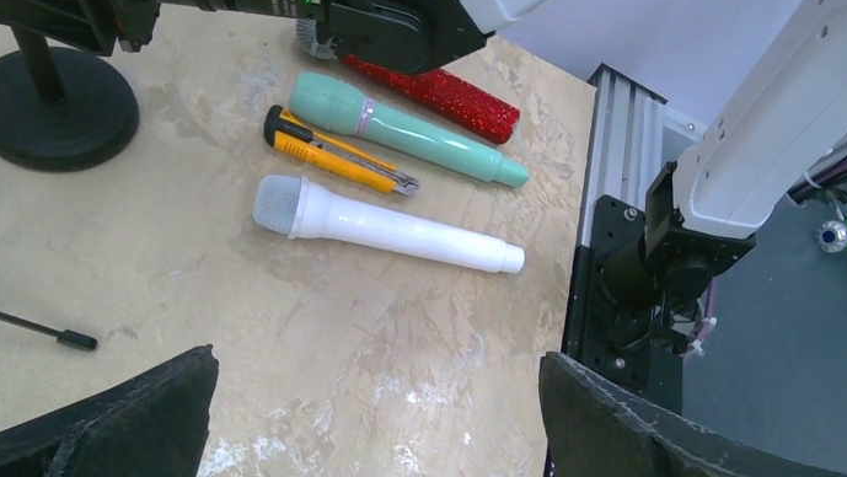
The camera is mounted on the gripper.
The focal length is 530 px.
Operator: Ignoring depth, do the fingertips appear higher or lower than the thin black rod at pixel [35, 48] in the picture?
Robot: lower
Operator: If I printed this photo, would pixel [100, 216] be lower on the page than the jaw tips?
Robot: no
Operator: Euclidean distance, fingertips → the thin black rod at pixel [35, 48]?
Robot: ~35.6 centimeters
